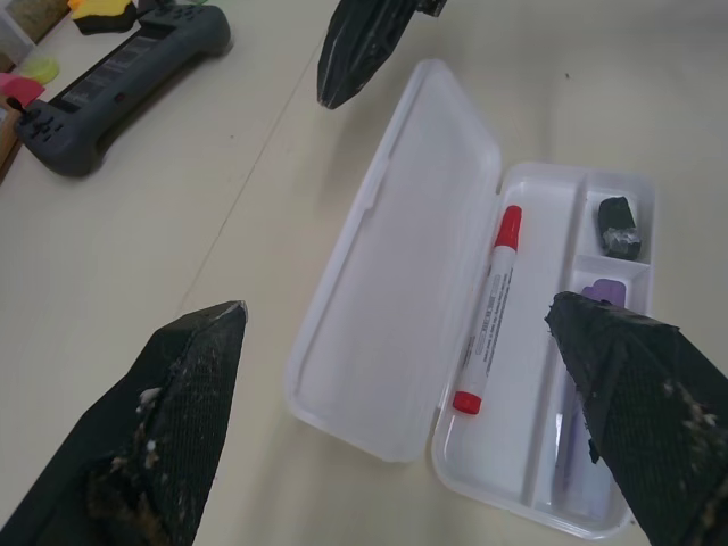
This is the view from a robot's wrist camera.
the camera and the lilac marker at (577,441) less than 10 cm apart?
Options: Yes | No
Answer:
No
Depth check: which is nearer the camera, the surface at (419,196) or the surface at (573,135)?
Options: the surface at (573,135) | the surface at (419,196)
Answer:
the surface at (419,196)
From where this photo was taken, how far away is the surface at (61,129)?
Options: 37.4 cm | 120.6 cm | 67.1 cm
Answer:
37.4 cm
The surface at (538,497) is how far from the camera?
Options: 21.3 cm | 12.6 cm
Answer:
21.3 cm
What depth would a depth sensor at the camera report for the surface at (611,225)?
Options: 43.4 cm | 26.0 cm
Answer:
26.0 cm
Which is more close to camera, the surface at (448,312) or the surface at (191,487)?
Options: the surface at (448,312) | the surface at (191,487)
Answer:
the surface at (191,487)
